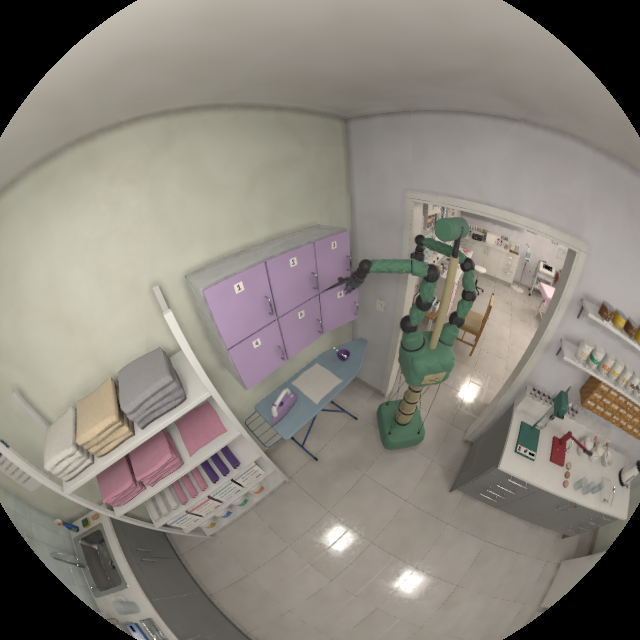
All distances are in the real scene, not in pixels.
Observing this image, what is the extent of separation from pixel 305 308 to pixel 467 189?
117.3 cm

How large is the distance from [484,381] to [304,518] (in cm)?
269.5

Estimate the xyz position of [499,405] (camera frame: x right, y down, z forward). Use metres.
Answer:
(1.489, 0.709, 1.322)

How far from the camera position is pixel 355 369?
1.711 meters

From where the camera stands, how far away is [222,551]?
1.065 m

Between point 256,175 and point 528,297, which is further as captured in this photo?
point 528,297

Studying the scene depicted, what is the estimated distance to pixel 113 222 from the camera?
0.547 m

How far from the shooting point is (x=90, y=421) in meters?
0.448

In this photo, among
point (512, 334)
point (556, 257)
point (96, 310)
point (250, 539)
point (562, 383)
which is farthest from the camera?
point (556, 257)

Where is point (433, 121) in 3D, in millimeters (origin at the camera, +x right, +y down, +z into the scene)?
(651, -1138, 788)

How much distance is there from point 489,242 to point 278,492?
634.7 cm

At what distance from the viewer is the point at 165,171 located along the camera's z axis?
2.031 feet

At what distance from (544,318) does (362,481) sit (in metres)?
2.013

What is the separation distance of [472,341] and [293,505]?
332.7 centimetres

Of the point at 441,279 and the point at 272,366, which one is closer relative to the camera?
the point at 272,366

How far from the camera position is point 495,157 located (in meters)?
0.682

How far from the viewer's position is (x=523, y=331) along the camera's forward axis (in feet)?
9.653

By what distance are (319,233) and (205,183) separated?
66.4 cm

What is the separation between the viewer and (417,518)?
1.270 meters

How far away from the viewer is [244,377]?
105.1 cm

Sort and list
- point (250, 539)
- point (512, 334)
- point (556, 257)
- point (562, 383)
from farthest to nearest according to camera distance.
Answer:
point (556, 257) > point (512, 334) > point (250, 539) > point (562, 383)

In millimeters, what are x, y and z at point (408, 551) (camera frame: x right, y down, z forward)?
(747, 1953, 1023)

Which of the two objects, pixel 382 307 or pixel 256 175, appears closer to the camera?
pixel 256 175
